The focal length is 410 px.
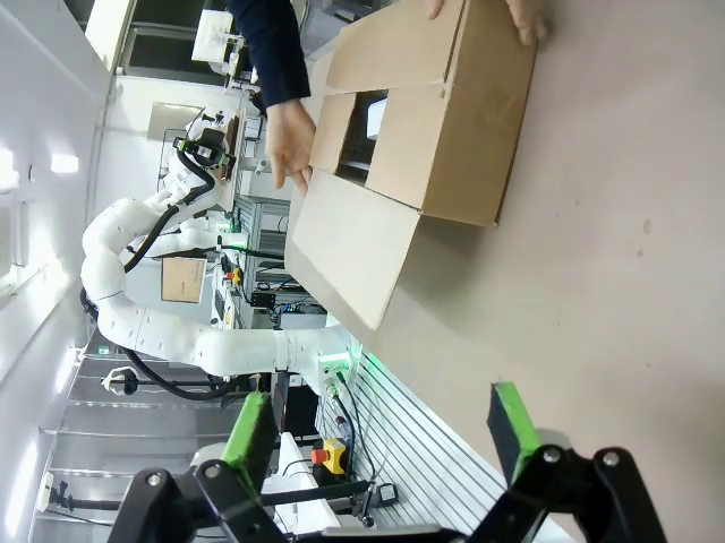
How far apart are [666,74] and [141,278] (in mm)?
4887

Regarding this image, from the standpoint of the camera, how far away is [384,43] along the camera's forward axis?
46.0 centimetres

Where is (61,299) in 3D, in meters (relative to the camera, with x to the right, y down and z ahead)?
(-2.814, 0.172, 3.090)

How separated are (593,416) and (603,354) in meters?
0.056

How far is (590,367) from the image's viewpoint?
31.5 centimetres

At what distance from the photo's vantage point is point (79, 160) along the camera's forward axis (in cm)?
330.4

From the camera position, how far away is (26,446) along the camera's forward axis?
2.094m

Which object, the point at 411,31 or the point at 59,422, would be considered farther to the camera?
the point at 59,422

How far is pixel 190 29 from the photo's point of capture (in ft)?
13.209

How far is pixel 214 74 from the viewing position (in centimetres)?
430.2

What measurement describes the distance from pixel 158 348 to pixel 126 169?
422.0cm

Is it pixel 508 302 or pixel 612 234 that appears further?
pixel 508 302

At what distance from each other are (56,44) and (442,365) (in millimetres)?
3527

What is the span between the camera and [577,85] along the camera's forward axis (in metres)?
0.326

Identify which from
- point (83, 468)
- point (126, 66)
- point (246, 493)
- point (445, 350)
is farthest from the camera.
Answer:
point (126, 66)

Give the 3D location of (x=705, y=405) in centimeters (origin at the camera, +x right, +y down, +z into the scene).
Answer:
(24.9, 9.1, 21.3)

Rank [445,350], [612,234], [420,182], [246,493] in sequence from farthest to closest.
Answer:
1. [445,350]
2. [420,182]
3. [612,234]
4. [246,493]

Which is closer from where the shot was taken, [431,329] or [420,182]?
[420,182]

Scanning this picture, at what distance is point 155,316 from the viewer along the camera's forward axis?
844 mm

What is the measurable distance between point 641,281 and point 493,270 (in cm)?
17.8

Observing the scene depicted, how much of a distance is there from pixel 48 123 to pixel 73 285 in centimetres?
165.5

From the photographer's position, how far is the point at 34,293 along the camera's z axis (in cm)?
249.5

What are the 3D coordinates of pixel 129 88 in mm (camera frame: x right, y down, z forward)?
(-2730, -2243, 3866)
